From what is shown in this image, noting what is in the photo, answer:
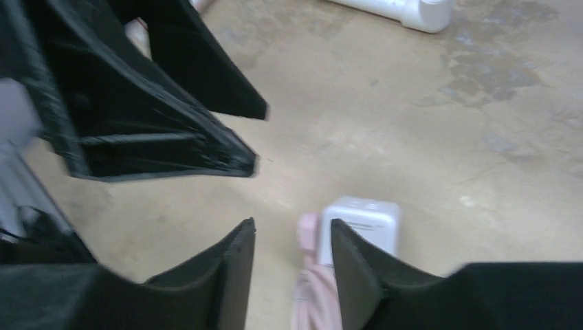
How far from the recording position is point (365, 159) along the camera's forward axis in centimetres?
31.4

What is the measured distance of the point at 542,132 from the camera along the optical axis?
269 millimetres

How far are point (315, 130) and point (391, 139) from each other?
8.5 cm

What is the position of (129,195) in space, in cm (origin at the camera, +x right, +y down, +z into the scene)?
(-22.9, 3.6, 40.5)

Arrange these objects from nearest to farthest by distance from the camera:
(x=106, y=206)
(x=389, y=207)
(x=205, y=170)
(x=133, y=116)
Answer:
(x=133, y=116)
(x=205, y=170)
(x=389, y=207)
(x=106, y=206)

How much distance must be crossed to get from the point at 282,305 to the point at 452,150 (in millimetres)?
223

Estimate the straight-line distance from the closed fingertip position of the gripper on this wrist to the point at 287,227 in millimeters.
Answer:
171

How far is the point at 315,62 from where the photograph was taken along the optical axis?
1.264ft

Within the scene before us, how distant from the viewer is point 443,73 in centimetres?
32.1

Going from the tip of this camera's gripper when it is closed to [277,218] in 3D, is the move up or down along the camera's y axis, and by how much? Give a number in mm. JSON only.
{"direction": "down", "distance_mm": 27}

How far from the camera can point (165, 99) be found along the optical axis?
126 mm

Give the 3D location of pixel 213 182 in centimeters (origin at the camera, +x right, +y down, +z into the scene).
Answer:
(-10.3, 1.6, 36.7)

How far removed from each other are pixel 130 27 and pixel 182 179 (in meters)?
0.247

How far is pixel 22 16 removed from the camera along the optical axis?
9.6 cm

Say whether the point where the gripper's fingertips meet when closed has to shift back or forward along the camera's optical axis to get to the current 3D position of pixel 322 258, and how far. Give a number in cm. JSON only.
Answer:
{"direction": "forward", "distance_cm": 8.8}

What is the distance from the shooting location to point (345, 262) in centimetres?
9.6

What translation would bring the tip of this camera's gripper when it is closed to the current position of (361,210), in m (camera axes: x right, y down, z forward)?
(0.051, 0.005, 0.077)

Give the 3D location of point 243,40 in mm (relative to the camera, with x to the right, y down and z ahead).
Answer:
(-80, -194, 446)

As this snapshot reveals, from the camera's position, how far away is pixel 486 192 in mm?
265

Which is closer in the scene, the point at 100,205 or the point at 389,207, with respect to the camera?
the point at 389,207

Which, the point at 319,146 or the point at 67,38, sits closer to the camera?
the point at 67,38

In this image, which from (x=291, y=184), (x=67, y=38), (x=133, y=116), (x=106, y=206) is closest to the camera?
(x=67, y=38)

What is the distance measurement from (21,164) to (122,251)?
0.308m

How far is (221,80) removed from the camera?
0.186 m

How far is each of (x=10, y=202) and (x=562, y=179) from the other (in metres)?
0.729

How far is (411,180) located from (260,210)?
16.2 centimetres

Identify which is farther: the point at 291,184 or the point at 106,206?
the point at 106,206
